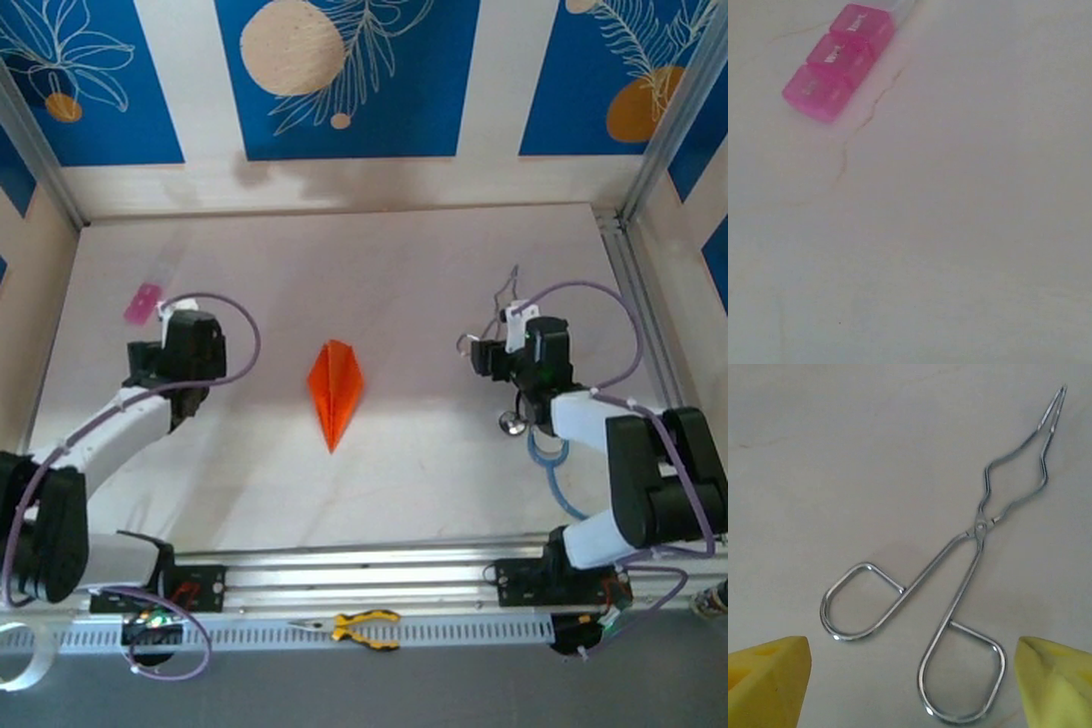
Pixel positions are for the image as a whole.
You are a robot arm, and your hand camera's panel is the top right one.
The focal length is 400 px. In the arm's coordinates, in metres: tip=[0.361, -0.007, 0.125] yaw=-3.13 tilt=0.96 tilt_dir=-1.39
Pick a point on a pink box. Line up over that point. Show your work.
Pink box: pixel (839, 64)
Going straight down, the gripper lands at: (957, 362)
Offset right in the image ≈ -0.064 m
Offset up in the image ≈ 0.189 m
Image right, in the arm's axes = (cos(yaw), sin(yaw)) = (cos(-3.13), sin(-3.13)) = (-1.000, -0.012)
Image up, in the arm's axes = (-sin(yaw), cos(yaw)) = (0.012, -1.000)
Move = offset right × image right + offset up × image up = -0.064 × (-1.000, -0.012) + 0.189 × (0.012, -1.000) = (0.066, -0.188) m
Goal = tip + move = (0.361, -0.007) + (0.066, -0.188) = (0.427, -0.195) m
Length of the move = √(0.066² + (-0.188)²) = 0.199 m
Lined up before the move (within 0.02 m)? 0.199 ≥ 0.02, so no
